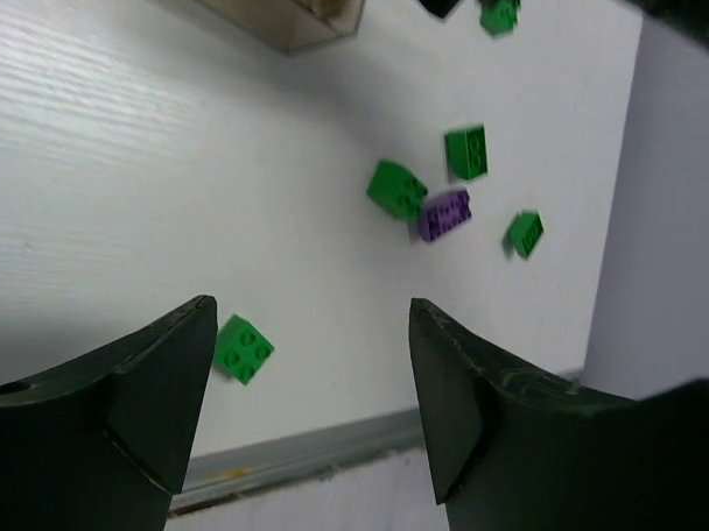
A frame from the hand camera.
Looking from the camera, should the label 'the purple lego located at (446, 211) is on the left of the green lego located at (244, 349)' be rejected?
yes

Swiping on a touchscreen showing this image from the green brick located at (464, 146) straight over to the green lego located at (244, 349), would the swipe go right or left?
left

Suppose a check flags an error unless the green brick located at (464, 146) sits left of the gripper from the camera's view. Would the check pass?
no

